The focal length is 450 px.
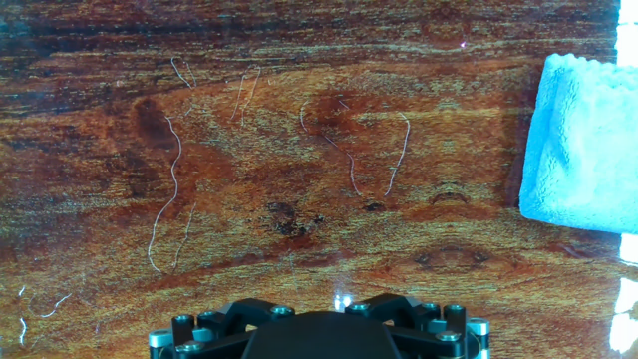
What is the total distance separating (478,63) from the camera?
446 mm

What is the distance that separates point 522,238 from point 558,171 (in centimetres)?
7.9

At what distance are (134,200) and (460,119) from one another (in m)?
0.332

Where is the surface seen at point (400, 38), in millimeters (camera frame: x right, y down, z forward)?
(76, -145, 445)

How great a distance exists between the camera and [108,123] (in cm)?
44.2

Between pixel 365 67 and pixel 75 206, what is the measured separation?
0.317 m

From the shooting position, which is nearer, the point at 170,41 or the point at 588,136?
the point at 588,136

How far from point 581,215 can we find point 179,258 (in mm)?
384

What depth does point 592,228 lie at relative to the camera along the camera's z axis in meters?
0.427

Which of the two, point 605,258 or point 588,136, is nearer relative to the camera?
point 588,136

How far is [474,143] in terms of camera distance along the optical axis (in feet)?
1.470

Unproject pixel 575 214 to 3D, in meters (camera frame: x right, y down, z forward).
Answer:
(0.233, 0.027, 0.417)

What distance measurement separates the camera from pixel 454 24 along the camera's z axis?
0.445 meters

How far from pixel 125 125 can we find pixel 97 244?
121 millimetres

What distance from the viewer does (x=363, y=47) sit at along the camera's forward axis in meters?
0.444

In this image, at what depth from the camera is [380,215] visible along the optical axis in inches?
17.64

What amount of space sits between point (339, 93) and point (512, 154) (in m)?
0.182

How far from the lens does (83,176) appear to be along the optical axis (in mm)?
443

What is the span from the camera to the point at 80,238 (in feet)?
1.459

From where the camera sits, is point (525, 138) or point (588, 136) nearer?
point (588, 136)

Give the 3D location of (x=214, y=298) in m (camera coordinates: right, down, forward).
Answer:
(-0.107, 0.112, 0.447)
